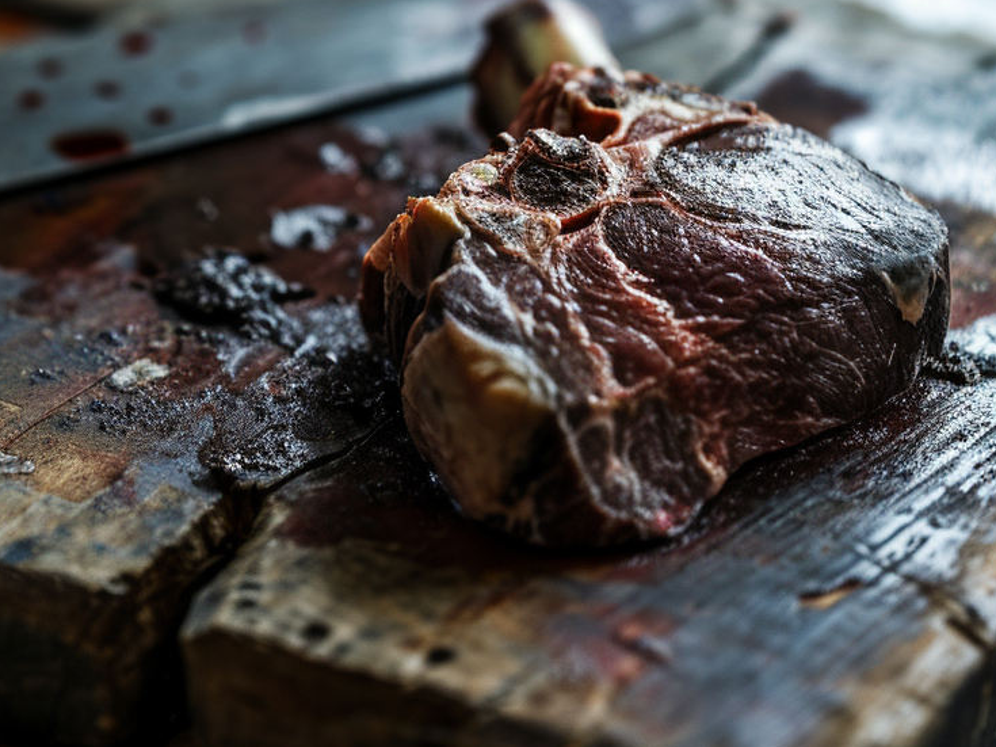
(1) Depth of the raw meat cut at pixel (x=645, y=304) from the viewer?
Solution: Roughly 43.2 centimeters
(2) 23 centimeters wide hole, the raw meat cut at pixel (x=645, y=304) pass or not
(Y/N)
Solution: Y
